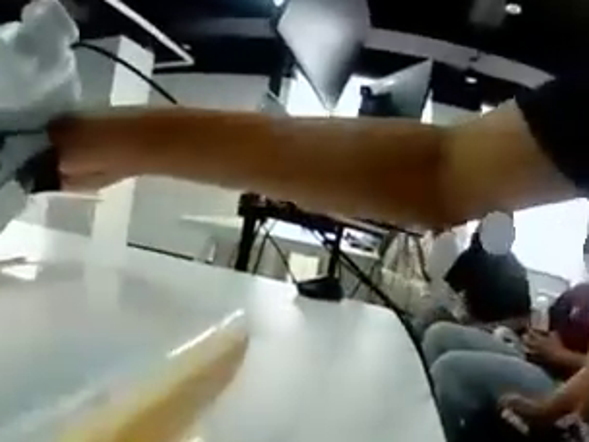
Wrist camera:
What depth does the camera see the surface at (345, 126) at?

307 mm.

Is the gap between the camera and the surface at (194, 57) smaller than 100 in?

No.

